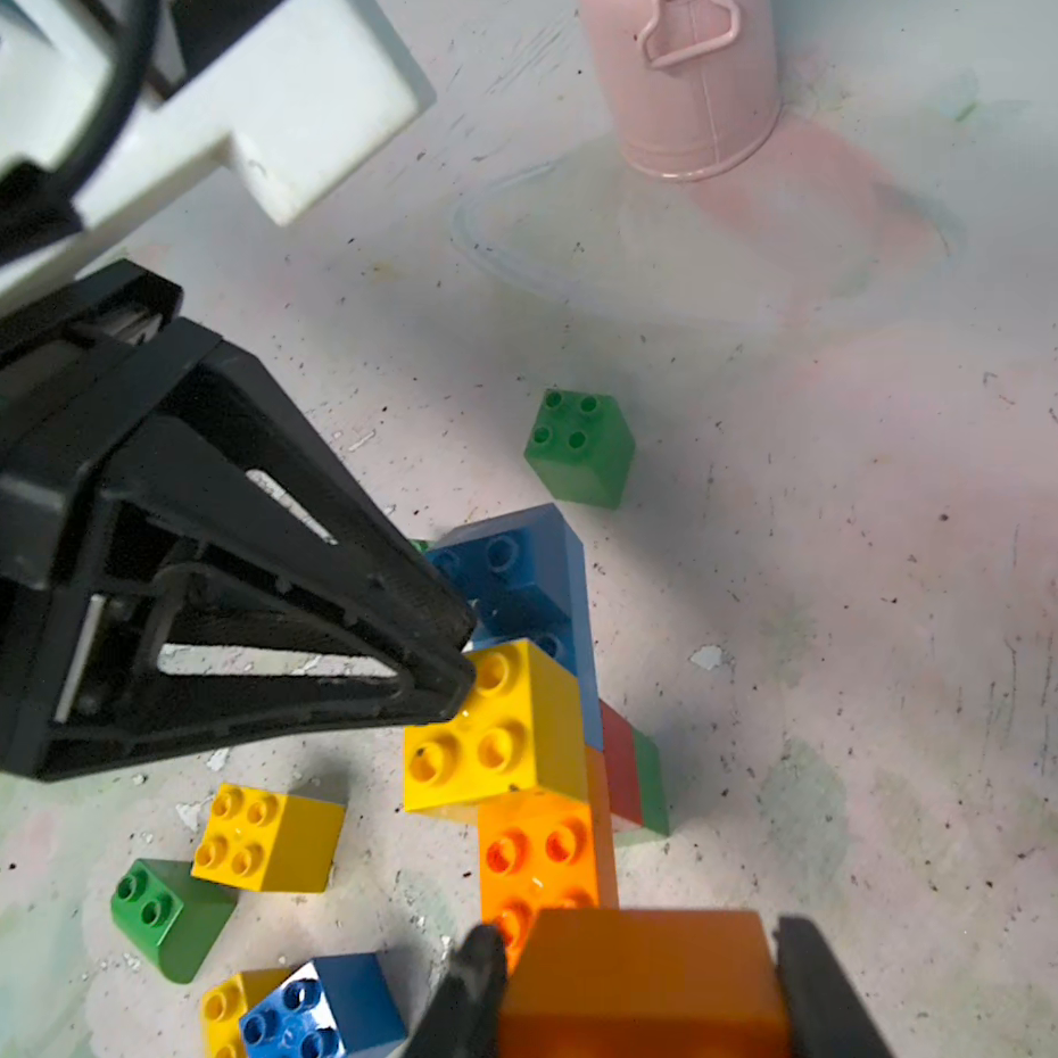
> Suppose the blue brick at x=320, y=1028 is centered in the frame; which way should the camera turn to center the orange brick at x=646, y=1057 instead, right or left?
Right.
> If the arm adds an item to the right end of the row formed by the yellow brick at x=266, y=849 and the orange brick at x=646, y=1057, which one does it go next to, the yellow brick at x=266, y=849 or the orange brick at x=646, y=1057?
The orange brick.
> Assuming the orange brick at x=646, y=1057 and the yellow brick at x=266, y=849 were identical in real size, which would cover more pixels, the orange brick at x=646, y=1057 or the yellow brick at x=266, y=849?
The orange brick.
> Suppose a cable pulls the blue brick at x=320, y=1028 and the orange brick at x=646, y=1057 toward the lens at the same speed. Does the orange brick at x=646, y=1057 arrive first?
Yes.
